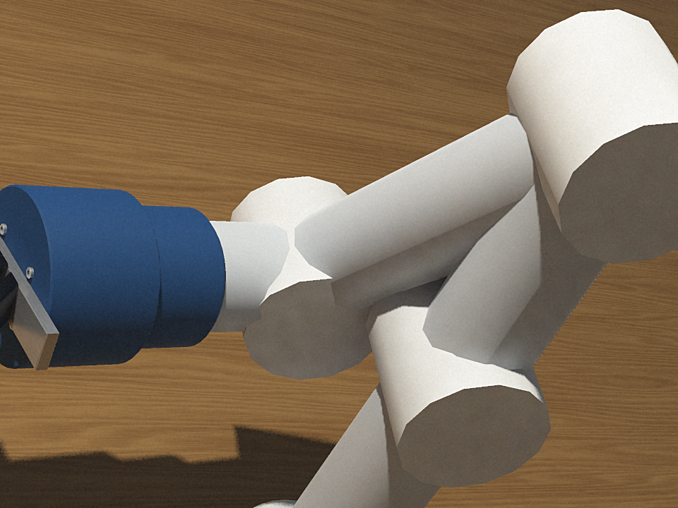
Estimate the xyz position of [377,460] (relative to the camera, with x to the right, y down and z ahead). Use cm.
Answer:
(1.9, 10.1, 63.7)

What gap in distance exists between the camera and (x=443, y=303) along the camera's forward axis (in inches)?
23.48

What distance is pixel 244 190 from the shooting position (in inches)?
40.09

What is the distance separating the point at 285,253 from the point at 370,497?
128 millimetres

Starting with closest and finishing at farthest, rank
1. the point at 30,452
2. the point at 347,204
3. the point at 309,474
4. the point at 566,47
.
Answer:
the point at 566,47
the point at 347,204
the point at 30,452
the point at 309,474

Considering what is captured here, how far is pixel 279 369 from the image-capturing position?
0.674 meters

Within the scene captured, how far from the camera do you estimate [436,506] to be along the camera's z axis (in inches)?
33.63

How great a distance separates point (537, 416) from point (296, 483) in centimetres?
25.2

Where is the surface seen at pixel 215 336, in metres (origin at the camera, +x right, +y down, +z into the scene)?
(-0.083, 0.056, 0.878)

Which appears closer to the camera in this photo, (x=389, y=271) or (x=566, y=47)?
(x=566, y=47)

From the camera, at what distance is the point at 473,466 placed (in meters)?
0.617

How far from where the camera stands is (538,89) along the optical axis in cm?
53.8

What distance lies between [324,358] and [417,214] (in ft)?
0.390

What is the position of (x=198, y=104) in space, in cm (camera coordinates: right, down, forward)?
(-11.6, -12.3, 107.9)

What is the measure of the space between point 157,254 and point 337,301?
103mm

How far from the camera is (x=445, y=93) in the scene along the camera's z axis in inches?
51.06

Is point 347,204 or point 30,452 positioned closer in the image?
point 347,204

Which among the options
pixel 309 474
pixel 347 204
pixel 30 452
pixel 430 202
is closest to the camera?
pixel 430 202

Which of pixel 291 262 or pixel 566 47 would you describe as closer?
pixel 566 47

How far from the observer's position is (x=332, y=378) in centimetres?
90.1

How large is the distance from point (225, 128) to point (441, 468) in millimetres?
519

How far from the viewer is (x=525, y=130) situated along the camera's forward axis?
1.790 ft

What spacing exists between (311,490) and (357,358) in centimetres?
7.4
